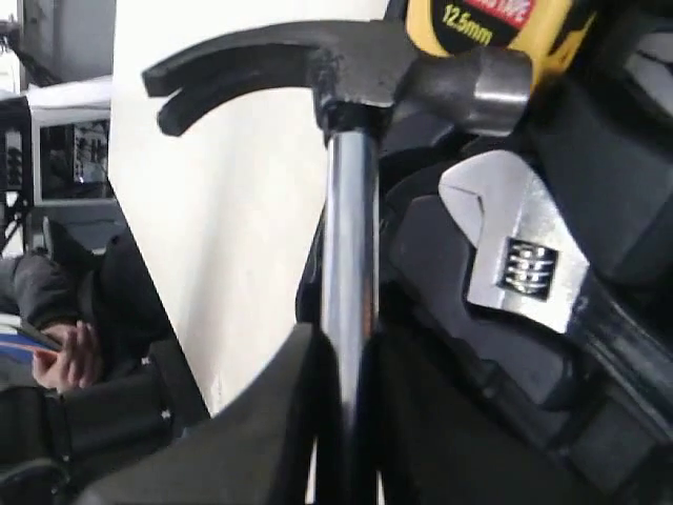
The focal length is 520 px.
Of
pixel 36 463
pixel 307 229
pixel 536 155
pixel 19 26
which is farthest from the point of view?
pixel 19 26

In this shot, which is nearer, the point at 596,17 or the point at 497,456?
the point at 497,456

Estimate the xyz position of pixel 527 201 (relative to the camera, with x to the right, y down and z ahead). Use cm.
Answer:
(5.6, -0.9, 15.3)

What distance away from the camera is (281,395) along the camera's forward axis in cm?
8.3

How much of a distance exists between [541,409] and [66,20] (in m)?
2.834

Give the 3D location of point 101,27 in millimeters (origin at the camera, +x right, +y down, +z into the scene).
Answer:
(-1132, -986, 2532)

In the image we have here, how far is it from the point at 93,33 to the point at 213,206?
251.6 centimetres

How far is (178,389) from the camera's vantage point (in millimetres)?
518

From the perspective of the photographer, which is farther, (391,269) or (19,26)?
(19,26)

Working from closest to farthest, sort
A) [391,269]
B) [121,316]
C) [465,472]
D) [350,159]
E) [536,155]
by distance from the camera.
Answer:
[465,472] < [350,159] < [536,155] < [391,269] < [121,316]

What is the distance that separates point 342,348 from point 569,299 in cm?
7.7

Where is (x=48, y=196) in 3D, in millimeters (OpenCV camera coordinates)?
(-1187, -147, 2167)

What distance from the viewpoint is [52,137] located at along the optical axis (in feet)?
6.943

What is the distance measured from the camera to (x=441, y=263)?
0.185 m

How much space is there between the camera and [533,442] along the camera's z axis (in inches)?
6.29

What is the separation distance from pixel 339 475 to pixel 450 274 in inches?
3.93

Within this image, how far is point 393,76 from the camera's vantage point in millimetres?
113

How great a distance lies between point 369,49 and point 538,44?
56 mm

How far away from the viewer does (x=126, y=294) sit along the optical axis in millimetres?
875

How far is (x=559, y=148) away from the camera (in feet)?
0.468

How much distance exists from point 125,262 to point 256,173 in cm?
55.3

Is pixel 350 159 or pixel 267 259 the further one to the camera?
pixel 267 259

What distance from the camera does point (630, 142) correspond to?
0.127m
